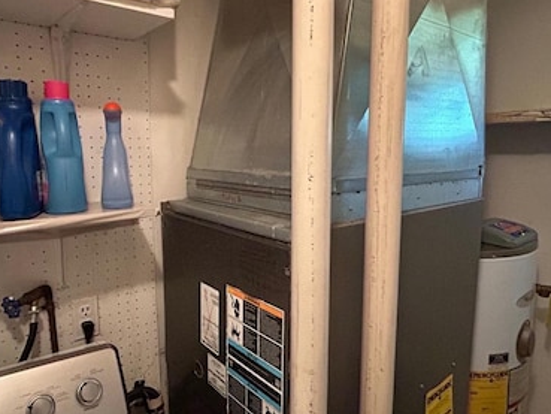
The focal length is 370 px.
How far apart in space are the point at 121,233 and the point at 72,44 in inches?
21.5

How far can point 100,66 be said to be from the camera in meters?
1.00

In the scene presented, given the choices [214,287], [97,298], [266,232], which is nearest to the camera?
[266,232]

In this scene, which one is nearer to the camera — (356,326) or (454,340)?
(356,326)

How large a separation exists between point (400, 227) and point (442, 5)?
23.5 inches

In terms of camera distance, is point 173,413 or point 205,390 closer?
point 205,390

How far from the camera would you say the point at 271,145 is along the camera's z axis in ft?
2.90

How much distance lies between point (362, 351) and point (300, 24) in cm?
64

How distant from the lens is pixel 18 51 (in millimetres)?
877

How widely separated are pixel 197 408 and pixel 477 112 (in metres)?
1.15

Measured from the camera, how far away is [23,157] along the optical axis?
0.78 meters

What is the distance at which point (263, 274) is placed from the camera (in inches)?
29.8

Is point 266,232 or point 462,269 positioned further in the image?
point 462,269

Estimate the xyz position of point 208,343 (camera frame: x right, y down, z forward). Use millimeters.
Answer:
(-179, 347, 946)

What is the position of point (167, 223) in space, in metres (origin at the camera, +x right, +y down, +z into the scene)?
(-0.32, 0.05, 1.08)

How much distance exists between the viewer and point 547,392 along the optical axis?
66.8 inches

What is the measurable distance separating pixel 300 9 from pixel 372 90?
0.66 ft

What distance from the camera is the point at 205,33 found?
122 centimetres

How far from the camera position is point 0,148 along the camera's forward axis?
76cm

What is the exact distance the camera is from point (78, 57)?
0.97 meters

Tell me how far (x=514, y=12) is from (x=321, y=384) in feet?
5.62

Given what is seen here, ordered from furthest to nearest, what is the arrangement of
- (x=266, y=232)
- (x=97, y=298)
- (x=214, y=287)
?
(x=97, y=298)
(x=214, y=287)
(x=266, y=232)

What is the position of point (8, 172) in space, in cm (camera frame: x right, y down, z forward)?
(-58, -7, 75)
